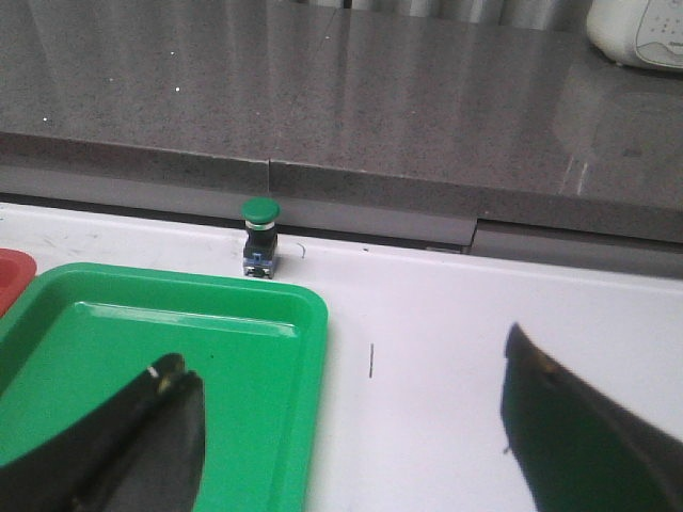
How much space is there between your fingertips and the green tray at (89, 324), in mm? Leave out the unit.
415

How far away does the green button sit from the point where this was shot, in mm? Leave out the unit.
503

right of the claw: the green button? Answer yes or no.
no

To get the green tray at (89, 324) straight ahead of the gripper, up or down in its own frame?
down

